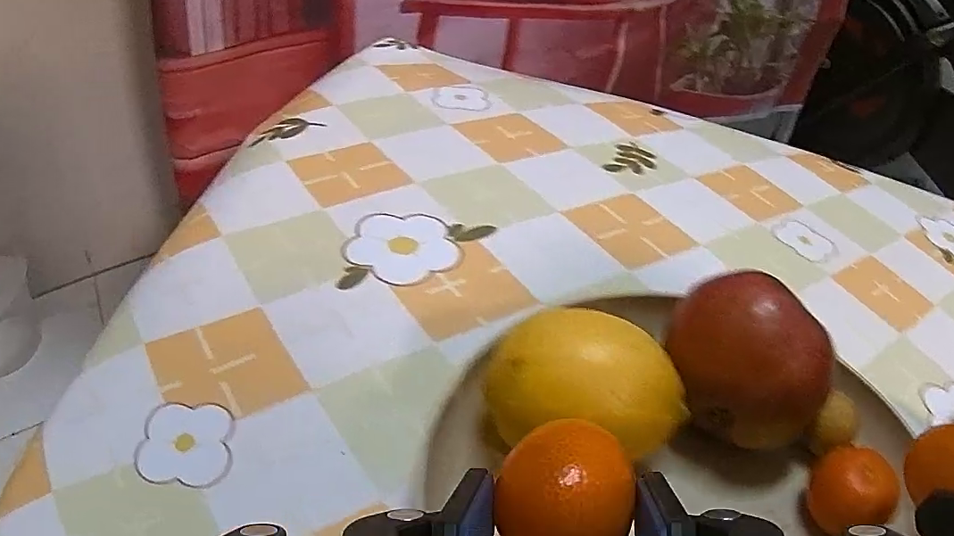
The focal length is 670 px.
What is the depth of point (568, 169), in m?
0.385
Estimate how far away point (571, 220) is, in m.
0.348
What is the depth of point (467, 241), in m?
0.317
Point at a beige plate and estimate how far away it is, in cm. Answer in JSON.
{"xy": [705, 472], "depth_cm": 23.7}
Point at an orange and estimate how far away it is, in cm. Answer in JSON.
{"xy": [566, 483], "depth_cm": 13.6}
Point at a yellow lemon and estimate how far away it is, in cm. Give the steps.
Position in the image: (566, 363)
Edges: (487, 370), (682, 391)
Apparent size = √((682 − 487)² + (391 − 370)²) = 196 px
Real size ≈ 6.3 cm
Depth = focal length × real size / apparent size = 670 × 6.3 / 196 = 21.5 cm
